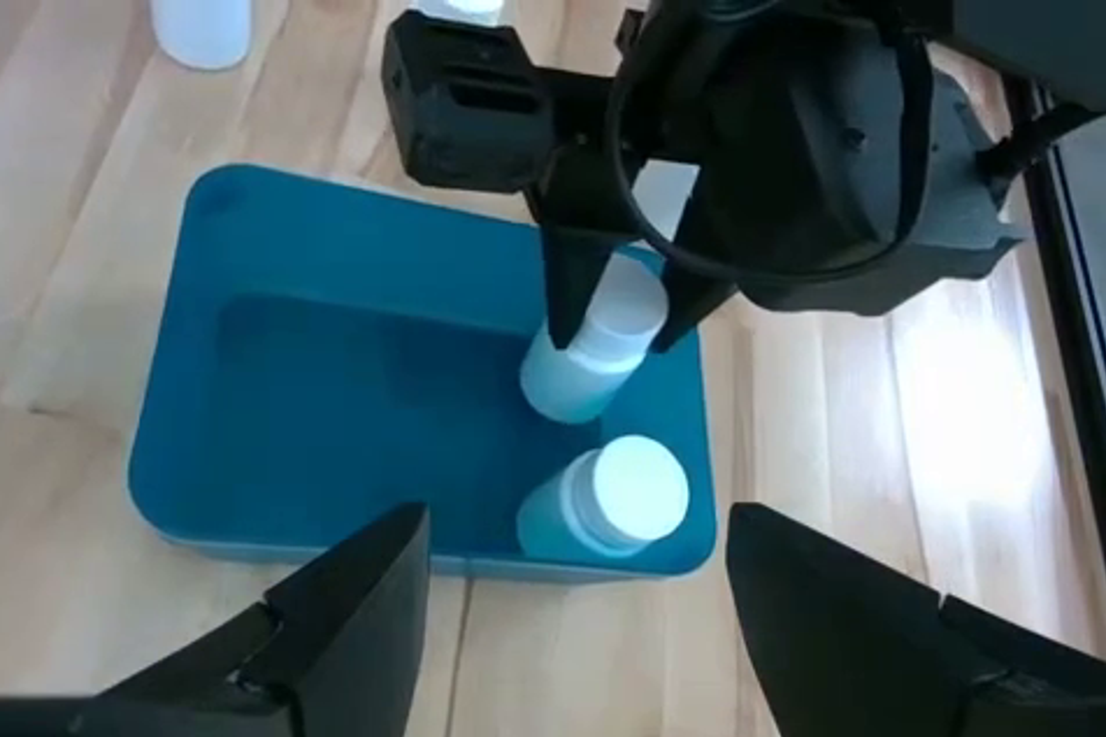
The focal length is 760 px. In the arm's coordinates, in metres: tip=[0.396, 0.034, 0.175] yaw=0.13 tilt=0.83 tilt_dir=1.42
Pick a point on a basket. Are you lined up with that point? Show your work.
Basket: at (289, 382)
Going straight down, the gripper lands at: (403, 672)
Gap right in the picture ≈ -0.053 m
Gap up in the picture ≈ 0.107 m
Picture right, in the arm's axes = (cos(yaw), sin(yaw)) = (cos(0.13), sin(0.13)) = (0.992, 0.130)
Picture up, in the arm's axes = (-sin(yaw), cos(yaw)) = (-0.130, 0.992)
Move = gap right × picture right + gap up × picture up = -0.053 × (0.992, 0.130) + 0.107 × (-0.130, 0.992) = (-0.066, 0.099) m
New position = tip + move = (0.396, 0.034) + (-0.066, 0.099) = (0.330, 0.133) m
Distance to move = √((-0.066)² + 0.099²) = 0.119 m
Lined up (within 0.02 m)? 0.119 ≥ 0.02, so no
